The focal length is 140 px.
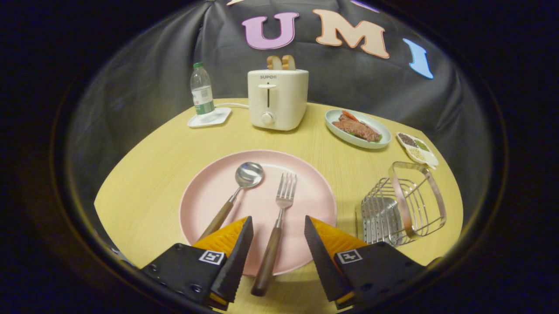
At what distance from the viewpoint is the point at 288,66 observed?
0.924ft

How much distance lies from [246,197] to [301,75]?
1.009 feet

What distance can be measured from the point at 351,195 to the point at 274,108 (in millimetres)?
257

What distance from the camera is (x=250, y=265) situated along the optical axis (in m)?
0.120

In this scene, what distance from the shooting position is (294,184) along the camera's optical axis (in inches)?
8.66

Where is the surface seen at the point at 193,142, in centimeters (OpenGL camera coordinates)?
(-23.4, 6.0, -32.0)

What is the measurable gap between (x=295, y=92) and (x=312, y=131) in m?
0.126

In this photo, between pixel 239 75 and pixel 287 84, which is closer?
pixel 287 84

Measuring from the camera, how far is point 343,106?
0.587 m

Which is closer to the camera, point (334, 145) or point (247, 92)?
point (334, 145)

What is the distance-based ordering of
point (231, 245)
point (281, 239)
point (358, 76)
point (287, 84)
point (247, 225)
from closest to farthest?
point (231, 245), point (247, 225), point (281, 239), point (287, 84), point (358, 76)

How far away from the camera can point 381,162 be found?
27.5cm

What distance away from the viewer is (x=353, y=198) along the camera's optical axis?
21.2 centimetres

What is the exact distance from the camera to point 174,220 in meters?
0.162

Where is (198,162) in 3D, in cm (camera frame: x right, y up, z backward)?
(-17.7, 0.1, -26.8)

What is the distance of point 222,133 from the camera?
13.75 inches

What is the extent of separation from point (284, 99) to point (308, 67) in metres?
0.410
